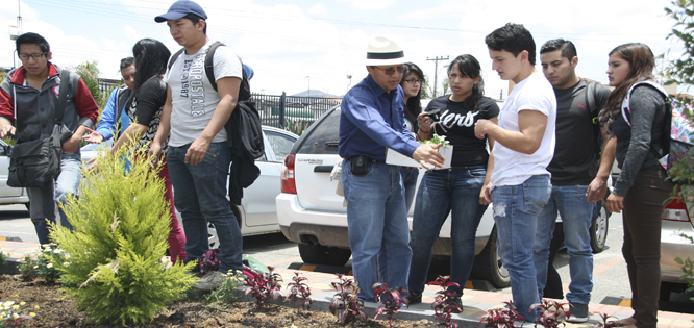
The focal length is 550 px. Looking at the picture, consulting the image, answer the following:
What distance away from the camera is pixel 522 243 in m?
3.04

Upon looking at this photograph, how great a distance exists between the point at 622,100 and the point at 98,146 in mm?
3089

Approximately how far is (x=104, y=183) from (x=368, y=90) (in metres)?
1.62

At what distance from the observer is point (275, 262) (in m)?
6.24

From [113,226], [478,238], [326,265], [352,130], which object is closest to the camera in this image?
[113,226]

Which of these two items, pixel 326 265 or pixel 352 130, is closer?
pixel 352 130

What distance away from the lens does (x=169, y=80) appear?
3.86 m

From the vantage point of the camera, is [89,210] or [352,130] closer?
[89,210]

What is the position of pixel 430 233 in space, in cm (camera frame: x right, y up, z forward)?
(57, -48, 372)

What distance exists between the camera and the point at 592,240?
6.72 meters

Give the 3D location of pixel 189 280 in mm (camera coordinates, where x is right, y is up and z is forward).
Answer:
(-893, -660, 3091)

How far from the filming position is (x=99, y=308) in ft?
9.54

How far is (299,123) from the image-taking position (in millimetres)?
19680

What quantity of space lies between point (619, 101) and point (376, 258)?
1801mm

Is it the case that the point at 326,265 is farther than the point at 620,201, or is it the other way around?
the point at 326,265

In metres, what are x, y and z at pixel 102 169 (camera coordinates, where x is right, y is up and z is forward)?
(-1.30, -0.03, 2.92)

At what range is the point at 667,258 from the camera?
13.3ft

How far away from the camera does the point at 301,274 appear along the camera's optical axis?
192 inches

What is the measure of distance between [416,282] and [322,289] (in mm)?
851

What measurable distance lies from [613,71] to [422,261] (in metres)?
1.74

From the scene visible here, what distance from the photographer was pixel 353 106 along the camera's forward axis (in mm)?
3317

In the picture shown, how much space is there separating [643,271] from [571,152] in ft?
2.90

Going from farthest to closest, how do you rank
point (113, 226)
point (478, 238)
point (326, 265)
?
point (326, 265)
point (478, 238)
point (113, 226)
